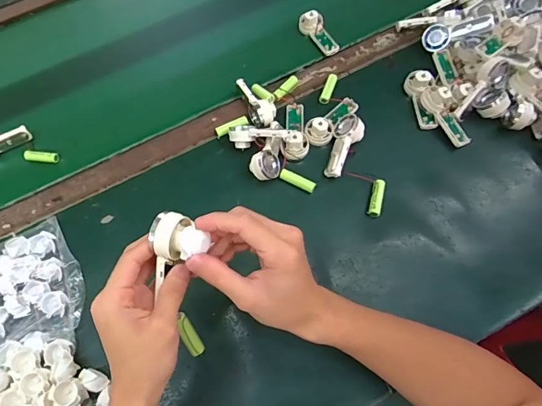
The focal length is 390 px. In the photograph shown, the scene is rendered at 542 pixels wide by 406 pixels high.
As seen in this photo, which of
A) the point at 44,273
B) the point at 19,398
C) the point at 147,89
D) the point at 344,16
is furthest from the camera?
the point at 147,89

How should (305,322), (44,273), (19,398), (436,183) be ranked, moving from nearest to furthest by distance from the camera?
(305,322) < (19,398) < (44,273) < (436,183)

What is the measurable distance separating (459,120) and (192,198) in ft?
1.280

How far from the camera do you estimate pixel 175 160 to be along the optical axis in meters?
0.566

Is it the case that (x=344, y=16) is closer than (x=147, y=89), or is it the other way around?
(x=344, y=16)

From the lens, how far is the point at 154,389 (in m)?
0.296

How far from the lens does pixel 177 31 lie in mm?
935

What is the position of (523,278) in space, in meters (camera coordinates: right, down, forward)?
(0.297, 0.089, 0.488)

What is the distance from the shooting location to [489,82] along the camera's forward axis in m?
0.545

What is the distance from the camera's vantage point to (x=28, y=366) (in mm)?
419

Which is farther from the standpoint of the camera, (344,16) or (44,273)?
(344,16)

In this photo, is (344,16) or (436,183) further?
(344,16)

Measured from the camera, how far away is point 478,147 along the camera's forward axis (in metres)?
0.555

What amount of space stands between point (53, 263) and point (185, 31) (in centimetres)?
68.6

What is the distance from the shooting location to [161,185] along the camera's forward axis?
1.815 feet

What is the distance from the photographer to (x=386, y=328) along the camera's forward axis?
370 mm

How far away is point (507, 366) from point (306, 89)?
1.420ft

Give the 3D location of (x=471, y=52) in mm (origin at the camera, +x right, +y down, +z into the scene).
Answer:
(277, -211, 570)

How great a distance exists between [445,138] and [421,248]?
0.576 ft

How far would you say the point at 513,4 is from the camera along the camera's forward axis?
637 millimetres

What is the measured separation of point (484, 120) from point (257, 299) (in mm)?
449

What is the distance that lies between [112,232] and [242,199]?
184 mm

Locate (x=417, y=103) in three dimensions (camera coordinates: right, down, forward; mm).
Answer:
(210, -144, 584)
